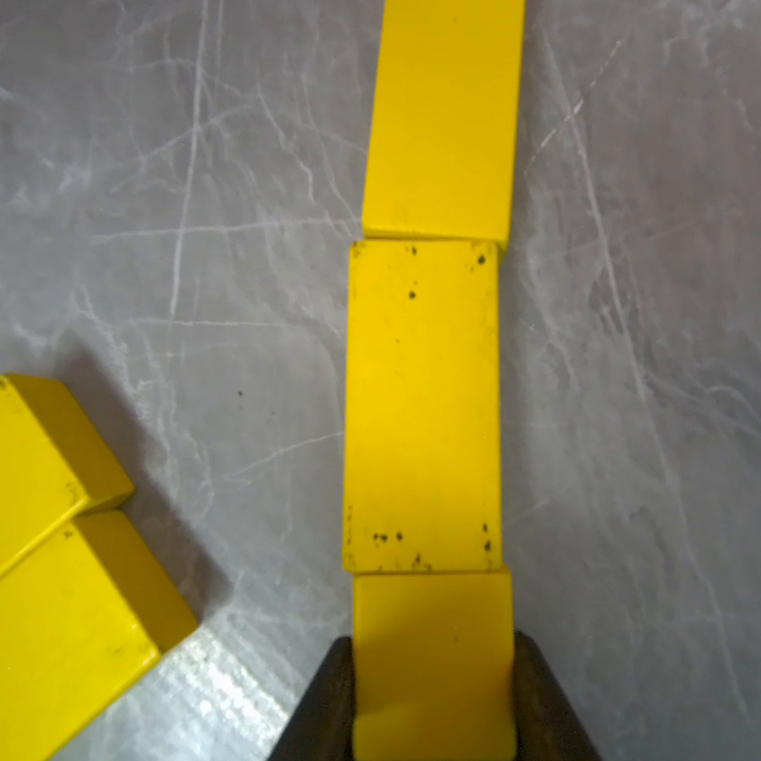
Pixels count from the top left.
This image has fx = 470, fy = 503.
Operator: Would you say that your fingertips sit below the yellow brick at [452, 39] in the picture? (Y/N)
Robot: Y.
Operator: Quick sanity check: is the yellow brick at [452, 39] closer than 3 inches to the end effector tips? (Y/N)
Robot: N
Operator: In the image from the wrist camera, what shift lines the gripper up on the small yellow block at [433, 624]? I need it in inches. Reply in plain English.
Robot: For a straight-on approach to the small yellow block at [433, 624], shift the end effector 0.0 inches to the left and 0.5 inches up.
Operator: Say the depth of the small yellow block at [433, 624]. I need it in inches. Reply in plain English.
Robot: The range from the camera to the small yellow block at [433, 624] is 3.4 inches.
